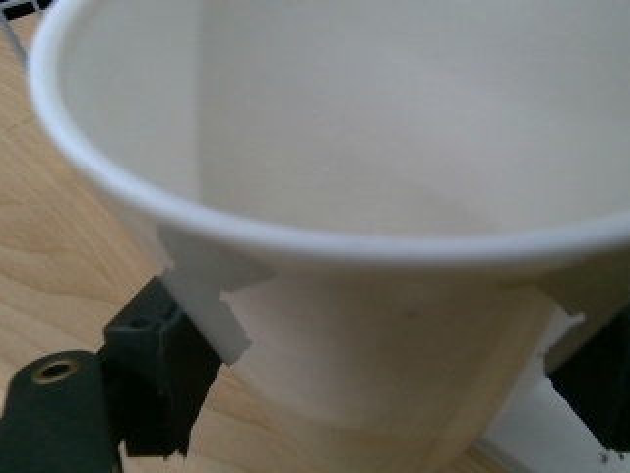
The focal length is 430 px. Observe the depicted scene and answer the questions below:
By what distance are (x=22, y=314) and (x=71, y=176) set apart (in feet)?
0.30

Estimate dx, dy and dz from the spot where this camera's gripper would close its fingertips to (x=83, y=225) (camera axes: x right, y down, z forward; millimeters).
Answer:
(-138, -12, 122)

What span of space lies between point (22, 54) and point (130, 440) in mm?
218

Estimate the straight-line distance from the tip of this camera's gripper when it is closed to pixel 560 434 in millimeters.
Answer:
105

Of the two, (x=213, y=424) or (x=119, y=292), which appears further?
(x=119, y=292)

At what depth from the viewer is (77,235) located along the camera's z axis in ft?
0.75

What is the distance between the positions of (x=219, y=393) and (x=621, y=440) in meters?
0.14

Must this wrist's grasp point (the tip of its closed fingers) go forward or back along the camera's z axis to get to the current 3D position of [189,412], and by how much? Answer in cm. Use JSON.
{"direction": "back", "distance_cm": 3.4}

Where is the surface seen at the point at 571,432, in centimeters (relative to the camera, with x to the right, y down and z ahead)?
(9.2, 7.0, 14.8)

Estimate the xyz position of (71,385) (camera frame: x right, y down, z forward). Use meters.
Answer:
(-0.034, 0.021, 0.062)

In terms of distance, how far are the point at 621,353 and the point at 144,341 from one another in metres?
0.08

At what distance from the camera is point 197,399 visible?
8.0 centimetres

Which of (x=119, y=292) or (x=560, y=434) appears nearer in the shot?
(x=560, y=434)

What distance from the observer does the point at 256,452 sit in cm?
16.0

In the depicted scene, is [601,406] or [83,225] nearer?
[601,406]

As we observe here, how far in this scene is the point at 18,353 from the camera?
0.19 meters

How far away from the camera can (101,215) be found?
0.781 ft

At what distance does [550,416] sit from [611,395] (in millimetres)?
98

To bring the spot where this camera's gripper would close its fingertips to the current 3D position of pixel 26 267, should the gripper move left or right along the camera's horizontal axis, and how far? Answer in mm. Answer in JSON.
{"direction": "left", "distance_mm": 157}

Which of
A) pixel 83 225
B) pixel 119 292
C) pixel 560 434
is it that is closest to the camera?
pixel 560 434

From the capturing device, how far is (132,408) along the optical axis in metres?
0.07

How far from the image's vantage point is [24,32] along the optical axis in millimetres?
376

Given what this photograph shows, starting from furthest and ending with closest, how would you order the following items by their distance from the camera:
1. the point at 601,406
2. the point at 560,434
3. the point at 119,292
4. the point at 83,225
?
the point at 83,225, the point at 119,292, the point at 560,434, the point at 601,406

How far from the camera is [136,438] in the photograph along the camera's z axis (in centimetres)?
7.2

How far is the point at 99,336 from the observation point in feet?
0.63

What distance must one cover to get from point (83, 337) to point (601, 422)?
193mm

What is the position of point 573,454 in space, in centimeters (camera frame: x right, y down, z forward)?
(9.1, 7.7, 14.5)
